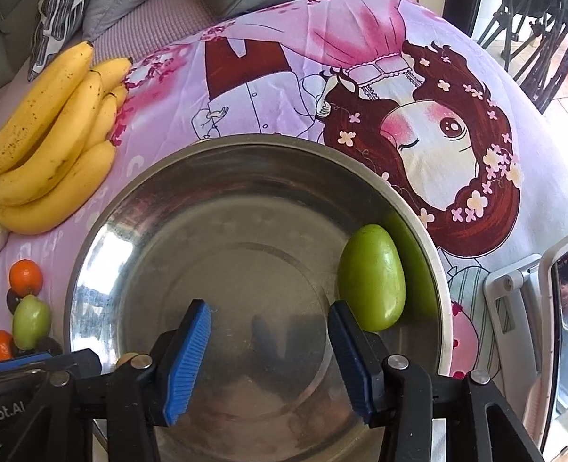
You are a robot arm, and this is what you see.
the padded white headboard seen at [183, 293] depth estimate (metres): not in view
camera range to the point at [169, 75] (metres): 0.267
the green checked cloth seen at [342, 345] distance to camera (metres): not visible
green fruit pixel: [372, 276]
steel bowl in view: yes
